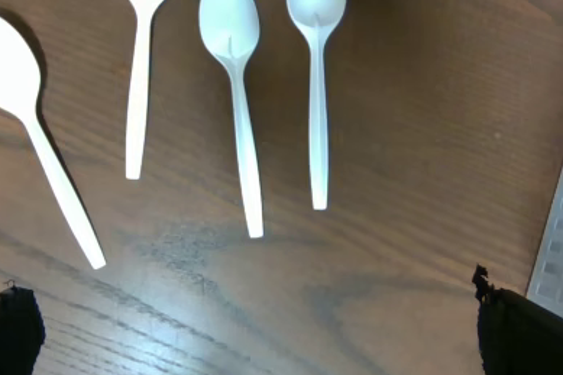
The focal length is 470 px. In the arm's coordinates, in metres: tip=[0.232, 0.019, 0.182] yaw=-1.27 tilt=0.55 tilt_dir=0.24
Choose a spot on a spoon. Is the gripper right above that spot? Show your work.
Spoon: at (0, 58)
Going straight down, the gripper lands at: (240, 233)
Error right in the picture ≈ -0.147 m
Error up in the picture ≈ 0.103 m
Picture right, in the arm's axes = (cos(yaw), sin(yaw)) = (cos(-1.27), sin(-1.27)) = (0.296, -0.955)
Picture up, in the arm's axes = (-sin(yaw), cos(yaw)) = (0.955, 0.296)
Move = error right * picture right + error up * picture up = -0.147 * (0.296, -0.955) + 0.103 * (0.955, 0.296) = (0.055, 0.171) m
Goal = tip + move = (0.232, 0.019) + (0.055, 0.171) = (0.287, 0.190) m
Length of the move = sqrt(0.055^2 + 0.171^2) = 0.180 m
Lined up (within 0.02 m)? 0.180 >= 0.02, so no
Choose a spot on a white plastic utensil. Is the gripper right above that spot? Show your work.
White plastic utensil: at (229, 22)
Going straight down, the gripper lands at: (240, 233)
Error right in the picture ≈ -0.009 m
Error up in the picture ≈ 0.129 m
Picture right, in the arm's axes = (cos(yaw), sin(yaw)) = (cos(-1.27), sin(-1.27)) = (0.296, -0.955)
Picture up, in the arm's axes = (-sin(yaw), cos(yaw)) = (0.955, 0.296)
Move = error right * picture right + error up * picture up = -0.009 * (0.296, -0.955) + 0.129 * (0.955, 0.296) = (0.121, 0.047) m
Goal = tip + move = (0.232, 0.019) + (0.121, 0.047) = (0.353, 0.066) m
Length of the move = sqrt(0.121^2 + 0.047^2) = 0.130 m
Lined up (within 0.02 m)? 0.130 >= 0.02, so no
